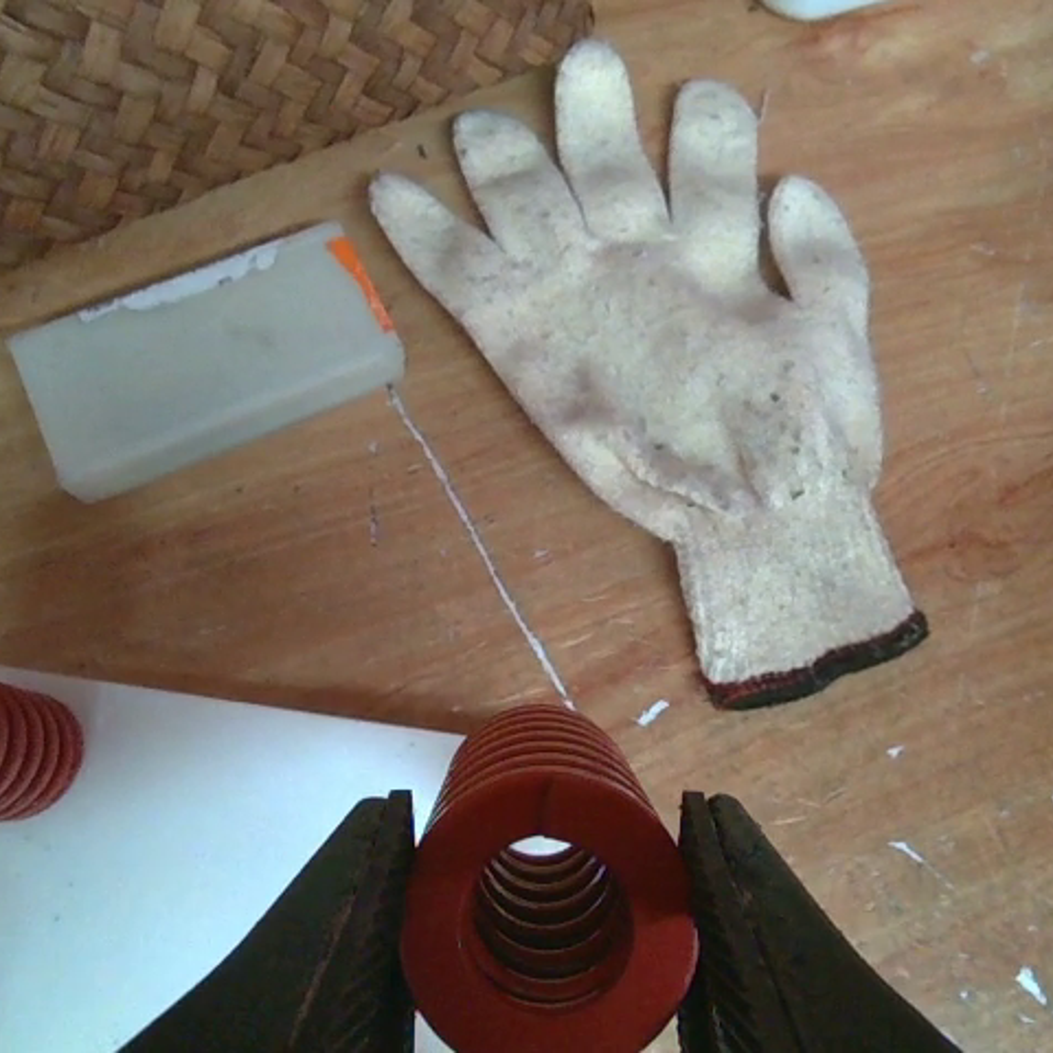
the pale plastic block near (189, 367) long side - 9.6 cm
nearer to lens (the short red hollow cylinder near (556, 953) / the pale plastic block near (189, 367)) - the short red hollow cylinder
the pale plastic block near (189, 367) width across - 4.9 cm
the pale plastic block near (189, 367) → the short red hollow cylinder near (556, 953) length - 19.5 cm
